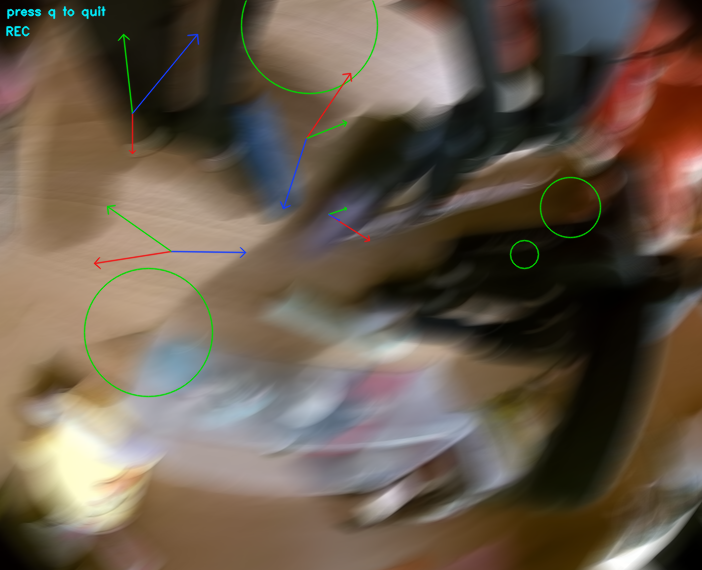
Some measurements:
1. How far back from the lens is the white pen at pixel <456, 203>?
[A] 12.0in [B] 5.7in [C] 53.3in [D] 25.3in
B
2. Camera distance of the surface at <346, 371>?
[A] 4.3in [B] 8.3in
B
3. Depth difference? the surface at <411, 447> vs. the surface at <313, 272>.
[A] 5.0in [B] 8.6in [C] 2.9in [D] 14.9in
C
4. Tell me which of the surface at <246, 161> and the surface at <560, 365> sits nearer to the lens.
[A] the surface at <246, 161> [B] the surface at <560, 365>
A
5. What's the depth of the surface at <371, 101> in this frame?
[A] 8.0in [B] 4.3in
B
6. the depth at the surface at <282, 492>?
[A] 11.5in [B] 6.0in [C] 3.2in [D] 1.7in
A
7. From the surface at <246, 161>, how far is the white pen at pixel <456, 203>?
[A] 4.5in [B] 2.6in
A
